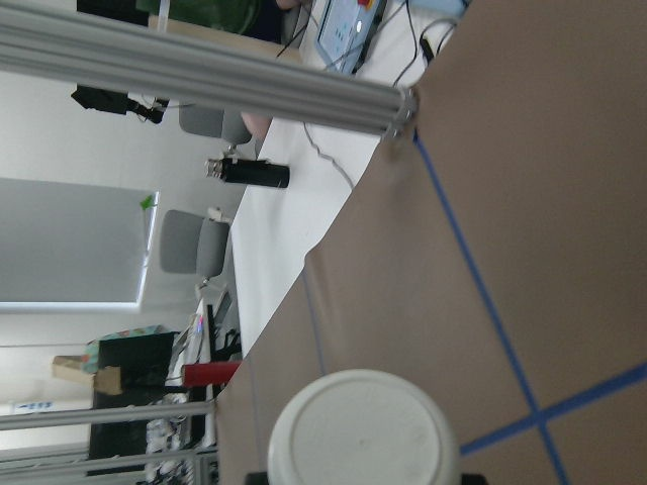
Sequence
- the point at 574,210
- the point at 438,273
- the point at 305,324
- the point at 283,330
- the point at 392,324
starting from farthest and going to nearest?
the point at 283,330 → the point at 305,324 → the point at 392,324 → the point at 438,273 → the point at 574,210

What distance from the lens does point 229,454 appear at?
1.308m

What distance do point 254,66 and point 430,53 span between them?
307mm

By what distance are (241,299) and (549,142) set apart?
1401 millimetres

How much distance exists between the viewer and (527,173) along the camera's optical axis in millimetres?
435

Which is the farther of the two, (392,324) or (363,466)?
(392,324)

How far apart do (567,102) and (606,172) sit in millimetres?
74

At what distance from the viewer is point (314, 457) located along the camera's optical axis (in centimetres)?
18.6

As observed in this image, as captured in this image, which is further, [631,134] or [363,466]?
[631,134]

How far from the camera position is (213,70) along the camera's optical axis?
485 millimetres

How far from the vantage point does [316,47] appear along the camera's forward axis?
43.46 inches

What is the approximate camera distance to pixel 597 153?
14.66 inches

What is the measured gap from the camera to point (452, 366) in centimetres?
51.3

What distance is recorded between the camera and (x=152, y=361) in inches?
87.02

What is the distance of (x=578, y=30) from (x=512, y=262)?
208 mm

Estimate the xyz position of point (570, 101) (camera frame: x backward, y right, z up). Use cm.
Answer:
(-39.8, 21.0, 11.9)

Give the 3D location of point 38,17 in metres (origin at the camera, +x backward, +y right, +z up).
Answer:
(-0.417, -0.256, 0.201)

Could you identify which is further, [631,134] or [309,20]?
[309,20]

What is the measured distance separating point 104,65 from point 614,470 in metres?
0.562

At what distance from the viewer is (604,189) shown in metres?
0.366

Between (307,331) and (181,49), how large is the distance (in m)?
0.558

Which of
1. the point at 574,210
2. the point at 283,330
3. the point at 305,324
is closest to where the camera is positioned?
the point at 574,210

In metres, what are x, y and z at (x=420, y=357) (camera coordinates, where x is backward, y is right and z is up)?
(-0.566, 0.115, -0.141)
